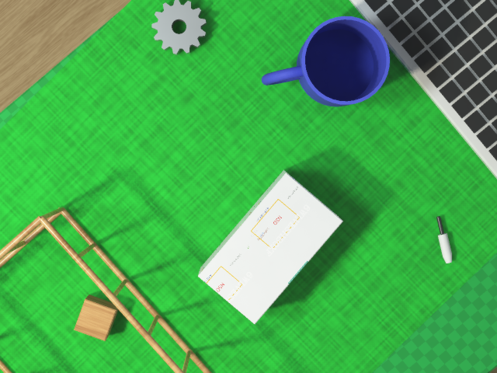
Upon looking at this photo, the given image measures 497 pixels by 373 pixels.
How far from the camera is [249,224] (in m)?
1.12

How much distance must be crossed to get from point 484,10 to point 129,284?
0.43 m

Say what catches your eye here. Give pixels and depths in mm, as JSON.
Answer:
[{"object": "gear", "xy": [168, 23], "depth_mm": 1166}, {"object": "box", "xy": [269, 247], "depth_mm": 1123}]

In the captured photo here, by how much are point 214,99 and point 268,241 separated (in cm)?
15.9

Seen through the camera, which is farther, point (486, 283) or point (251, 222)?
point (486, 283)

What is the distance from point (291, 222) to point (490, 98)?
234mm

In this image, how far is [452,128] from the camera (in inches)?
46.90

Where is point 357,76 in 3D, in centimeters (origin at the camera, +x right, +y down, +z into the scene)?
(10.7, -10.7, 118.5)

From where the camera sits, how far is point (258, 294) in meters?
1.13

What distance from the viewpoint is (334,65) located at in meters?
1.18

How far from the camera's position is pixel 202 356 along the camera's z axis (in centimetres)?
120.2

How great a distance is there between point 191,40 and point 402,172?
0.798 feet

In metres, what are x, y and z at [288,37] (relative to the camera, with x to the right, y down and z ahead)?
(0.039, -0.145, 1.187)

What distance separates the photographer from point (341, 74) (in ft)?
3.89

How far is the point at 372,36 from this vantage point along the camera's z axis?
3.635 ft

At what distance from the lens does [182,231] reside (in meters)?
1.20
